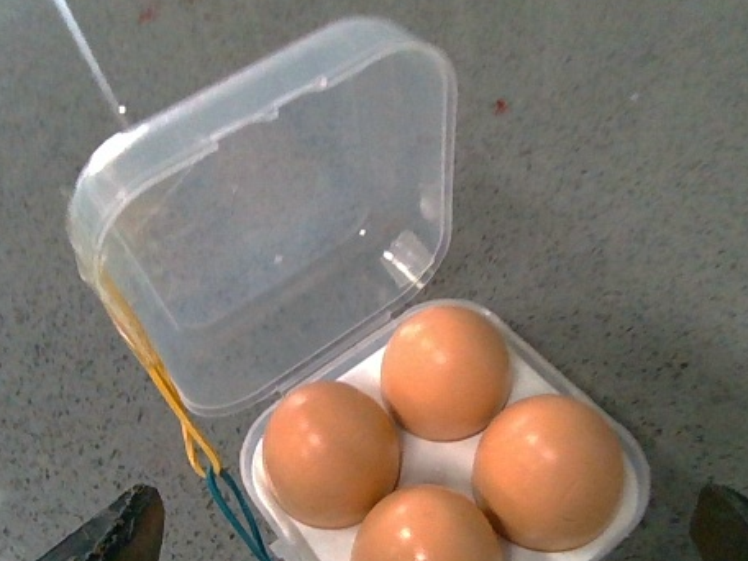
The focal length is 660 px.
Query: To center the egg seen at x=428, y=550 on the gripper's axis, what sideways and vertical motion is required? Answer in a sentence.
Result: Move the gripper 9 mm to the right and 53 mm down.
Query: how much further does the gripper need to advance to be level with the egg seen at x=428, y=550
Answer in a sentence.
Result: Counting only the direction the gripper points, the egg seen at x=428, y=550 is ahead of the jaw tips by 41 mm.
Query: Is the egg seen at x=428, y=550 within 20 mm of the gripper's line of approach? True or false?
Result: false
